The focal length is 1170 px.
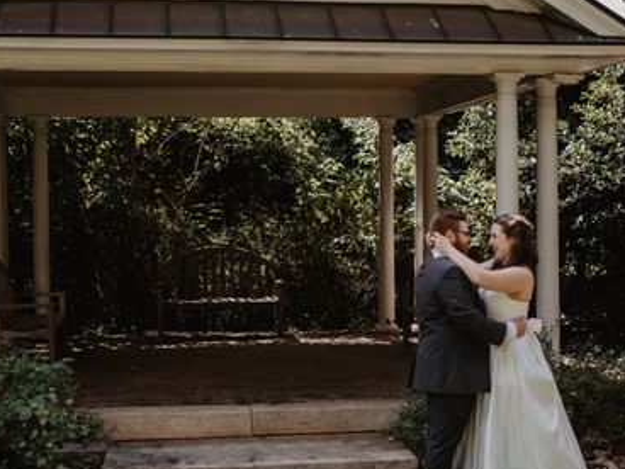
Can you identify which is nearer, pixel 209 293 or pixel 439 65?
pixel 439 65

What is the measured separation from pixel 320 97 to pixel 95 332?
4615 mm

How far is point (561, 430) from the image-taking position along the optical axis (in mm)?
6988

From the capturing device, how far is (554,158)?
9957 millimetres

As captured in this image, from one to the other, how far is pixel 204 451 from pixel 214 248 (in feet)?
22.4

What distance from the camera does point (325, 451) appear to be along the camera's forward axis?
8.25 m

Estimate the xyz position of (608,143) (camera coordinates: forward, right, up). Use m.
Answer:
(14.31, 3.64, 1.12)

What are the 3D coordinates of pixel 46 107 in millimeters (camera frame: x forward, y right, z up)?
(13035, -2901, 1378)

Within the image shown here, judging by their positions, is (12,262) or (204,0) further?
(12,262)

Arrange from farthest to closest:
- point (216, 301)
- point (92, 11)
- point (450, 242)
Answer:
point (216, 301) → point (92, 11) → point (450, 242)

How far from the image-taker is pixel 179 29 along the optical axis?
342 inches

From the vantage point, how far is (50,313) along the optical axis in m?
10.6

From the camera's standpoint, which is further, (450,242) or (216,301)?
(216,301)

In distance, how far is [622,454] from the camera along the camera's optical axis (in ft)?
28.6

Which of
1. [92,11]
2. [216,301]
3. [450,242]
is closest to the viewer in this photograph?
[450,242]

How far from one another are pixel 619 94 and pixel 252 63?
6799 mm

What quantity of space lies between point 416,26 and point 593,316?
6.65 m

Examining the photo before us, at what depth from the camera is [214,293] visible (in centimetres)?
1488

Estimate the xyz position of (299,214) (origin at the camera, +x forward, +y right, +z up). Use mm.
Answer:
(16962, -182, 279)

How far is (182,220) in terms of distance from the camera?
16242 millimetres

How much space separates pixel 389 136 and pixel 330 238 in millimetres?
2664

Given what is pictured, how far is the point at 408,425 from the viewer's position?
8.51 meters

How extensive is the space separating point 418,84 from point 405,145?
28.0 ft
